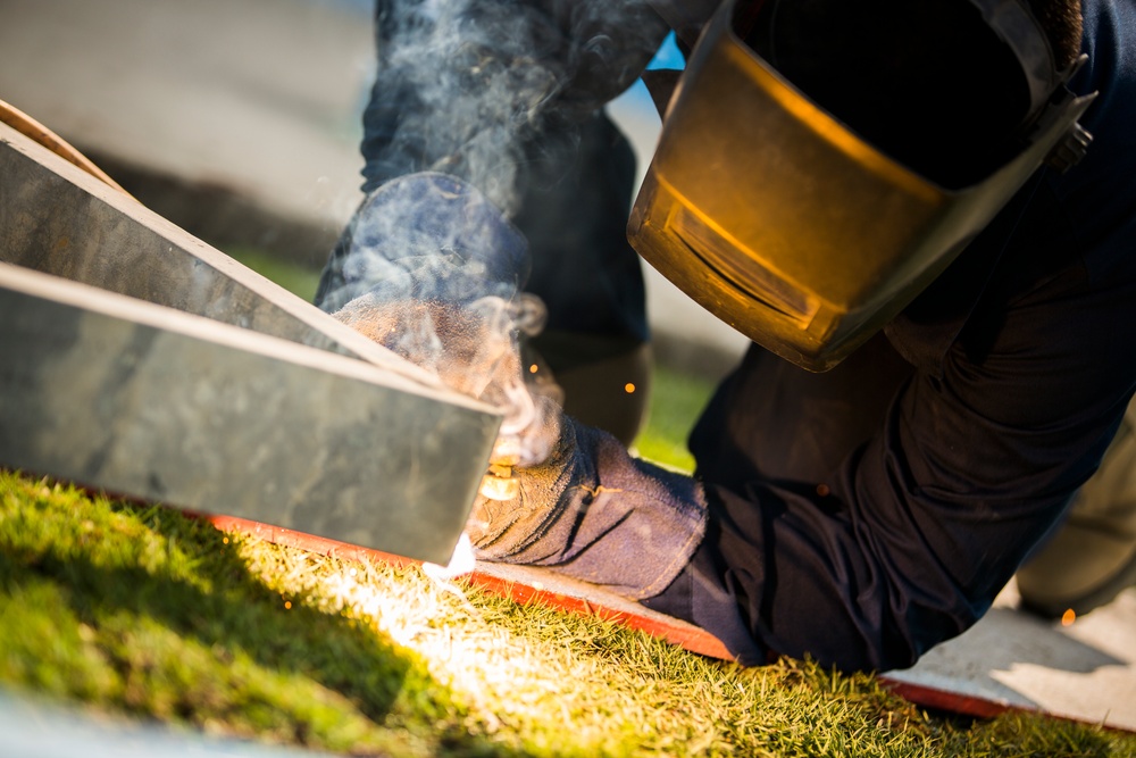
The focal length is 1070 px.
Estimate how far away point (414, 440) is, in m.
0.646
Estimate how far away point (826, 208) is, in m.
0.697
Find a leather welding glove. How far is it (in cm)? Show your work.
Position in the image: (595, 515)
Edges: (475, 508), (704, 524)
Size in pixels = √((704 − 475)² + (524 − 508)²) = 230 px
Actual size ≈ 20.0 cm
Depth = focal length × actual size / size in pixels = 1070 × 20.0 / 230 = 93.0 cm
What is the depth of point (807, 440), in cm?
116.0
